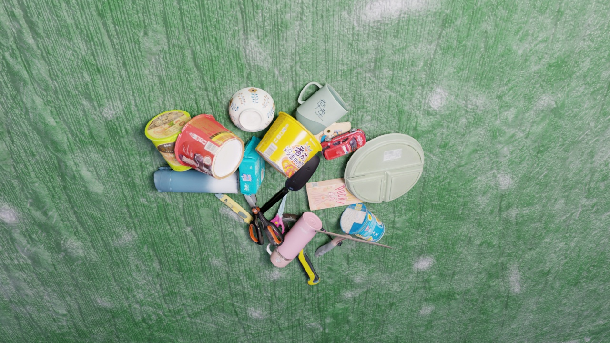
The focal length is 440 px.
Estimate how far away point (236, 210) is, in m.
1.261
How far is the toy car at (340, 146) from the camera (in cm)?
111.1
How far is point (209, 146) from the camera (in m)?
0.973
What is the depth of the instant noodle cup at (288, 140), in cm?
105.4
